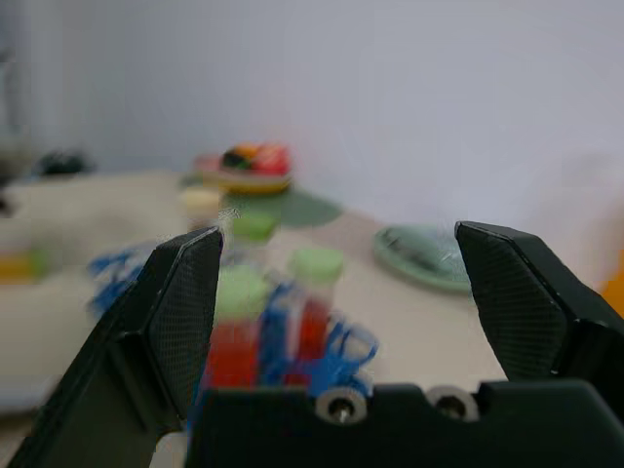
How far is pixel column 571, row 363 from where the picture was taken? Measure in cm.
6.3 cm
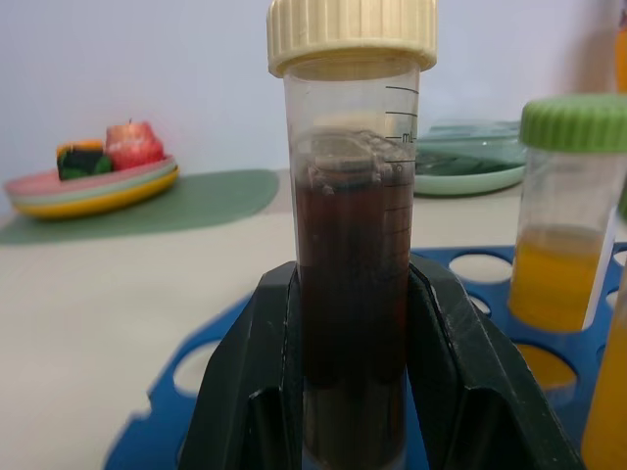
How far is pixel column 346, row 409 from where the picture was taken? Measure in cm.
8.3 cm
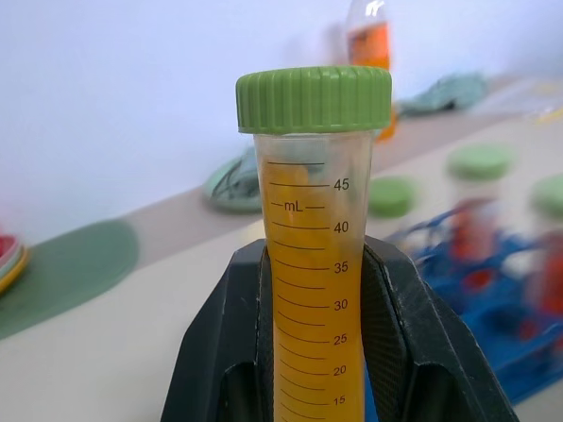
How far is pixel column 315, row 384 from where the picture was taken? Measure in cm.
9.7 cm
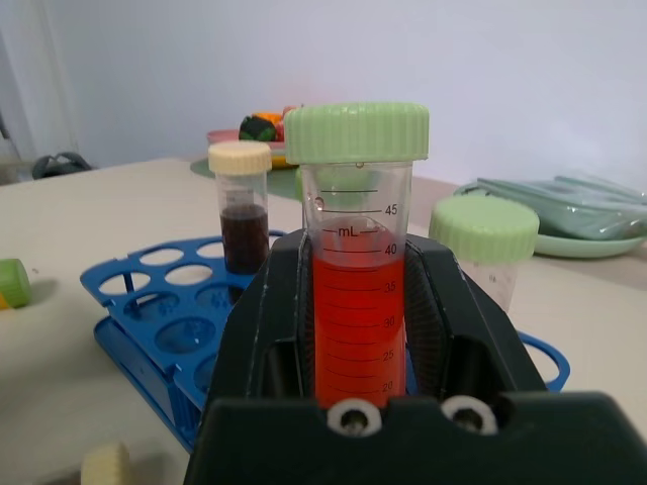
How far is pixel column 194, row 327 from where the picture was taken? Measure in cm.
19.8 cm
